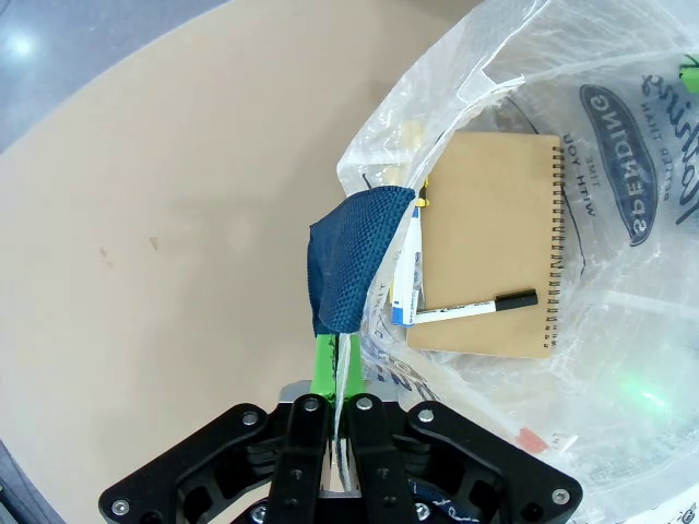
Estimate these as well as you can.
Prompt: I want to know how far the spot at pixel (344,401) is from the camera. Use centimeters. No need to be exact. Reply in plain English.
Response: From the lens, the spot at pixel (344,401) is about 12 cm away.

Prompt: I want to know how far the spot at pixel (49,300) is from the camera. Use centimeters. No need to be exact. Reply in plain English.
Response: From the lens, the spot at pixel (49,300) is about 33 cm away.

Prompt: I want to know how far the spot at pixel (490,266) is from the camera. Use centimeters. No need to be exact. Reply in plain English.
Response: From the lens, the spot at pixel (490,266) is about 23 cm away.

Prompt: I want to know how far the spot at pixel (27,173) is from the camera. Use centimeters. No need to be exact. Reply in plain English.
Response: From the lens, the spot at pixel (27,173) is about 31 cm away.

